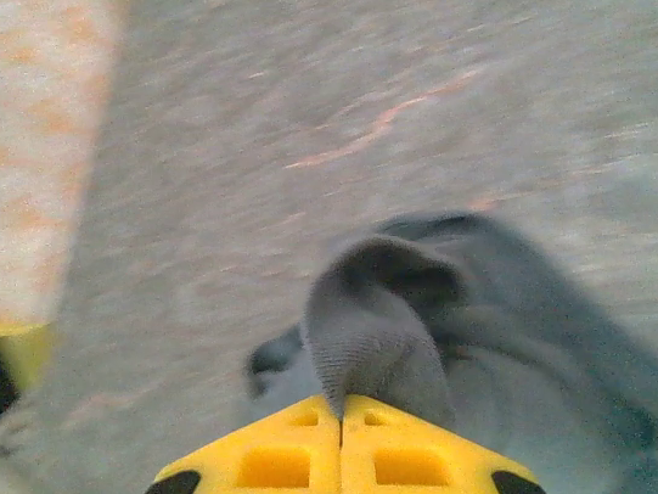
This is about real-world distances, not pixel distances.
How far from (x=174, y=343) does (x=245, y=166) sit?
191 mm

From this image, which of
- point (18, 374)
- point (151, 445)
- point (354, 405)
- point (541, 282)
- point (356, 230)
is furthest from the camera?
point (151, 445)

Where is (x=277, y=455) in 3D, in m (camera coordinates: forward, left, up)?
(0.073, 0.008, -0.032)

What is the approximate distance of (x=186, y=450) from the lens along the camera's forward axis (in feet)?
1.46

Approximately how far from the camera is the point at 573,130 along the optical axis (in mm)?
304

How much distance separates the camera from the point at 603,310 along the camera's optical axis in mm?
276

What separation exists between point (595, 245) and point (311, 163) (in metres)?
0.24

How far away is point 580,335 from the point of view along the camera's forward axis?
0.28 m

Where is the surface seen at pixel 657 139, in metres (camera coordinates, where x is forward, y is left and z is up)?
(0.276, -0.198, 0.065)

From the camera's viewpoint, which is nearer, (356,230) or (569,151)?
(569,151)

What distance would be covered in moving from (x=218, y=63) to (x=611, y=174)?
0.41 metres

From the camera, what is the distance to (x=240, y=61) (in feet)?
1.66

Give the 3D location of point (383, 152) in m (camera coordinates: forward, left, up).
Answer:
(0.384, -0.045, 0.077)

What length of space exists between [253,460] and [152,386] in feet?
1.52

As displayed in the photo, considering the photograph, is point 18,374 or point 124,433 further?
point 124,433

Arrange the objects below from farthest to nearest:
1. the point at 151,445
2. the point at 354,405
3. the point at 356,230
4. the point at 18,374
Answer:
the point at 151,445 > the point at 356,230 > the point at 18,374 > the point at 354,405

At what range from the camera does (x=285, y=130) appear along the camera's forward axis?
45.0cm

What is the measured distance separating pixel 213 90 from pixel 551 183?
37.2 centimetres

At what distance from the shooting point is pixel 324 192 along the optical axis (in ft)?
1.35

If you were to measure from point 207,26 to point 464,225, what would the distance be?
40.9 centimetres

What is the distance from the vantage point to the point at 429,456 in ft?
0.23

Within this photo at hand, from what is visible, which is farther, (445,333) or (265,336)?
(265,336)

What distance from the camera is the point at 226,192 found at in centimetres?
47.9
